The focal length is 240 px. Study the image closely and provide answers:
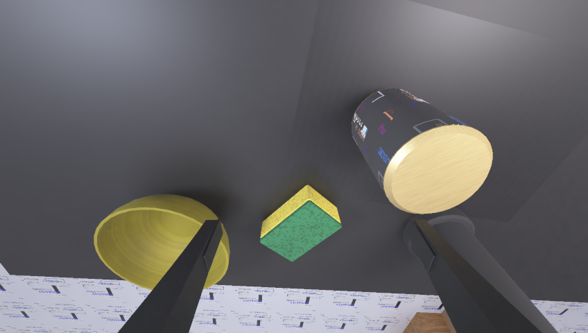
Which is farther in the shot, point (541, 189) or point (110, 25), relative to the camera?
point (541, 189)

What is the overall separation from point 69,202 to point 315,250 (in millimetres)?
341

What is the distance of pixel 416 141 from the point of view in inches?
5.94

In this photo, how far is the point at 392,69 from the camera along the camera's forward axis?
0.230 m

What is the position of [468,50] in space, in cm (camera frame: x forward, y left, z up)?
(22.3, -16.5, 11.0)

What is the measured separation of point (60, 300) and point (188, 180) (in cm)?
206.3

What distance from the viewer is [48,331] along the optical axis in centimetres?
174.2

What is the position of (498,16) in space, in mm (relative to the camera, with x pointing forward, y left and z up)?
(210, -182, 133)

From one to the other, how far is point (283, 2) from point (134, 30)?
5.28 inches

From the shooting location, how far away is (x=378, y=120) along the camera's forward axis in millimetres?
196

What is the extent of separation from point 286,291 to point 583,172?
154.0cm

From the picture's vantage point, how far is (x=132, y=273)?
300 mm

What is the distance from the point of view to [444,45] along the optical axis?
0.722 feet

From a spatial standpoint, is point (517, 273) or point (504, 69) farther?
point (517, 273)

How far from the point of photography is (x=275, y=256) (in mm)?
369

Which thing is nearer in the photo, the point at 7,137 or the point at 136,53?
the point at 136,53

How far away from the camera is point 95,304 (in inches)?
61.82
